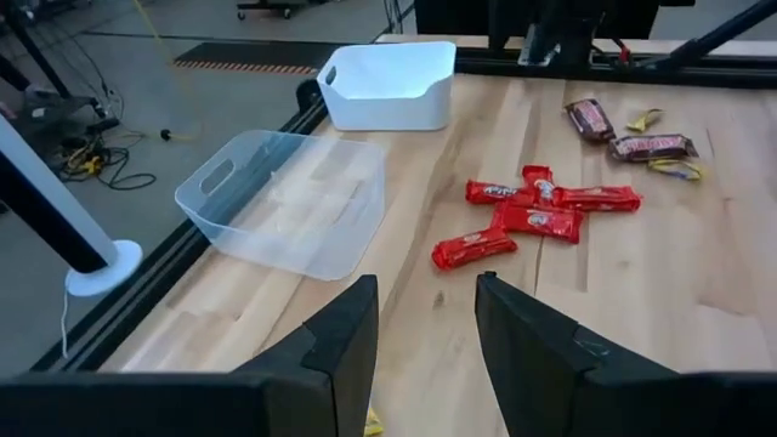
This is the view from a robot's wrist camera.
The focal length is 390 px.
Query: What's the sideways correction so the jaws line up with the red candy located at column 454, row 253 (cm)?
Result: 5.1 right
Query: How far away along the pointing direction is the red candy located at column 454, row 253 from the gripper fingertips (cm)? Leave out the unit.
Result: 26.1
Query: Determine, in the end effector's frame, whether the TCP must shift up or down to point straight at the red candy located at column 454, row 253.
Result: down
